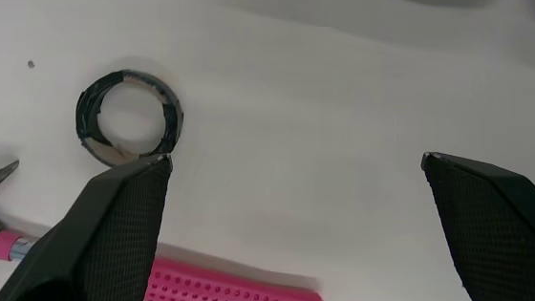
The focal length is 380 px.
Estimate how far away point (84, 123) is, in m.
0.17
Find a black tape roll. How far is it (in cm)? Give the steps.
Pixel: (112, 155)
Edges: (77, 127), (179, 104)
Apparent size = √((179 − 77)² + (127 − 104)²) = 105 px
Physical size ≈ 4.7 cm
Depth = focal length × physical size ÷ apparent size = 380 × 4.7 ÷ 105 = 17.0 cm
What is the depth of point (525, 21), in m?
0.16
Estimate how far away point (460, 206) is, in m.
0.09
